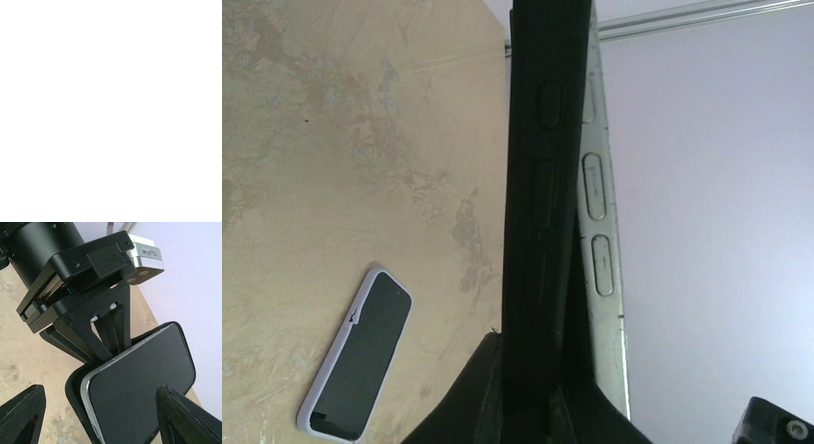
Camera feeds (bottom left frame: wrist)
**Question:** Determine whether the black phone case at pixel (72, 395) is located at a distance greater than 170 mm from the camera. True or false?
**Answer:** false

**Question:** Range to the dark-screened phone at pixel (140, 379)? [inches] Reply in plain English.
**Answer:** From the lens, the dark-screened phone at pixel (140, 379) is about 5.8 in away.

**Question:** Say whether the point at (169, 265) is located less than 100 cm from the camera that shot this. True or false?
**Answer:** true

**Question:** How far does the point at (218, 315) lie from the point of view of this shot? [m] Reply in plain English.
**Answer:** The point at (218, 315) appears at a camera distance of 0.498 m.

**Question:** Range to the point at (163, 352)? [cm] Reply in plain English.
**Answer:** The point at (163, 352) sits 17.7 cm from the camera.

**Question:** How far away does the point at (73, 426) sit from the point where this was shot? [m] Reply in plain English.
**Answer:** The point at (73, 426) sits 0.337 m from the camera.

